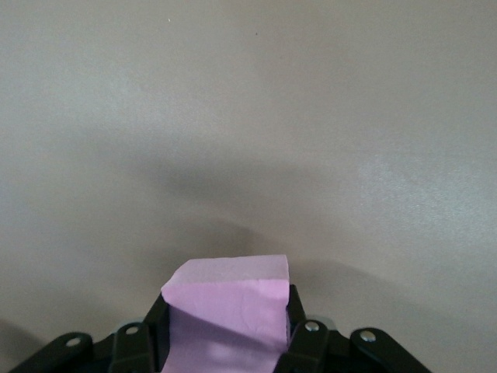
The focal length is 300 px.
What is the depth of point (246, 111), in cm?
25.1
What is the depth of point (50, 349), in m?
0.101
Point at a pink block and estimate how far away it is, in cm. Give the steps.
Position in the image: (228, 302)
Edges: (170, 314), (286, 313)
Size in pixels = √((286 − 170)² + (314 − 313)²) = 116 px
Real size ≈ 5.3 cm
Distance = focal length × real size / size in pixels = 300 × 5.3 / 116 = 13.7 cm
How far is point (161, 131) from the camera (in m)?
0.269
